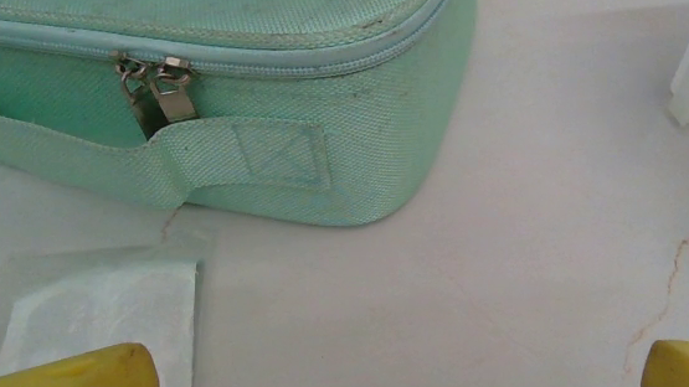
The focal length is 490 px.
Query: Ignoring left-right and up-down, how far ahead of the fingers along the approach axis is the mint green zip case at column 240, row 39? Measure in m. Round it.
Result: Around 0.08 metres to go.
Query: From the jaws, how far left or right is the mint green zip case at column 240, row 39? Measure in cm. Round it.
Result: Maybe 5 centimetres left.
